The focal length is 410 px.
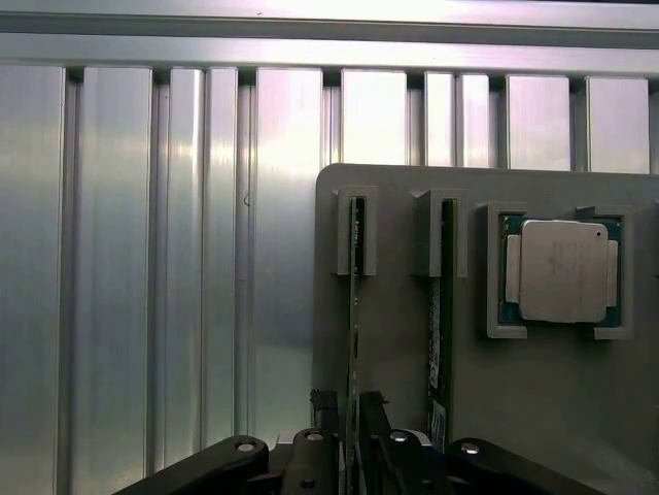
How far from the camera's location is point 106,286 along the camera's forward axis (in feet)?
0.598

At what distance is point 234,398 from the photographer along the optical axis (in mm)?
183

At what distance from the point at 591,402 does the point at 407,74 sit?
175mm

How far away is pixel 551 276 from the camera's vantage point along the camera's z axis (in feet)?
0.558

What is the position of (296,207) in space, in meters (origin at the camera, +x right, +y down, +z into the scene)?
(-0.015, -0.020, 0.186)

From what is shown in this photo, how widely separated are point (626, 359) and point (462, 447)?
13.2cm

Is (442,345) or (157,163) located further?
(157,163)

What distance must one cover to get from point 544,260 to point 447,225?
0.154 feet

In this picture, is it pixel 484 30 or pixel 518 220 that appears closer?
pixel 518 220

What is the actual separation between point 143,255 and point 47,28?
0.116 meters

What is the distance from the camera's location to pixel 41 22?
7.36 inches

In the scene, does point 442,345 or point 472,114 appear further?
point 472,114

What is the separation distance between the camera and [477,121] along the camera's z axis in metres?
0.193

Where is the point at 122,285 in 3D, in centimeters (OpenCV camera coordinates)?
(-9.3, 1.5, 18.2)

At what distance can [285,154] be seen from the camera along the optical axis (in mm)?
187

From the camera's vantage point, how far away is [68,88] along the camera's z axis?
187mm

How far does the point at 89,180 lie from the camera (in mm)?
184
